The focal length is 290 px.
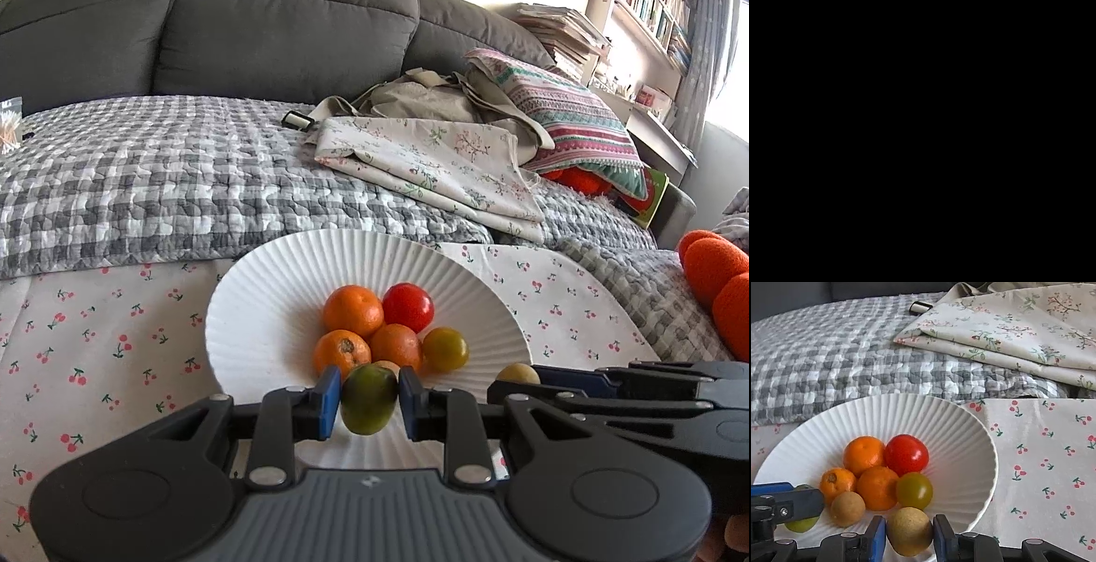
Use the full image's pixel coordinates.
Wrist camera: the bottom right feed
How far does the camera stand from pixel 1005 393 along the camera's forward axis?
325mm

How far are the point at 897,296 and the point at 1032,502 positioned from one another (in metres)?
0.70

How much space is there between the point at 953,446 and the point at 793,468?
157 mm

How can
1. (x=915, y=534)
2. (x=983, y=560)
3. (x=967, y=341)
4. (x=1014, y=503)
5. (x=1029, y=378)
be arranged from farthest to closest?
(x=967, y=341)
(x=1029, y=378)
(x=1014, y=503)
(x=915, y=534)
(x=983, y=560)

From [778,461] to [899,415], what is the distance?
0.443 ft

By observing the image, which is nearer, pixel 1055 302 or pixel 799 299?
pixel 1055 302

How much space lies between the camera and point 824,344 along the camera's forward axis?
17.53 inches

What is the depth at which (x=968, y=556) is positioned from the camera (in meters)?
0.09

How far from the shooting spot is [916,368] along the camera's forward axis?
1.204ft

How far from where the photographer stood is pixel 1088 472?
0.787ft

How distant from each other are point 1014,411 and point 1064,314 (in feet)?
0.77

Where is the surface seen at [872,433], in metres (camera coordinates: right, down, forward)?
(-0.054, 0.012, 0.310)

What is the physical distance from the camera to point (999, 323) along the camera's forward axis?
43.1 cm

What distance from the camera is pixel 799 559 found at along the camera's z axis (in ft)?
0.26

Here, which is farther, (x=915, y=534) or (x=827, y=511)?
(x=827, y=511)

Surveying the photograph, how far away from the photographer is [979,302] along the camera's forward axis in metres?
0.50

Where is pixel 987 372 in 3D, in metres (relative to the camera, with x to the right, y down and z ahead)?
(0.077, -0.061, 0.352)

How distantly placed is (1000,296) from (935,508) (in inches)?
16.23

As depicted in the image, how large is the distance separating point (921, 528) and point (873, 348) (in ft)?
1.09

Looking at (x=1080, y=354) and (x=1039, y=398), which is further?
(x=1080, y=354)

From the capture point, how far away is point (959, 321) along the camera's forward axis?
43.1 centimetres

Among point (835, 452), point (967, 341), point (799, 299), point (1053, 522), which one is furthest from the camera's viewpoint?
point (799, 299)

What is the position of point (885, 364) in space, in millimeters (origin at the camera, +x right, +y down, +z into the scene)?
(-49, -76, 380)
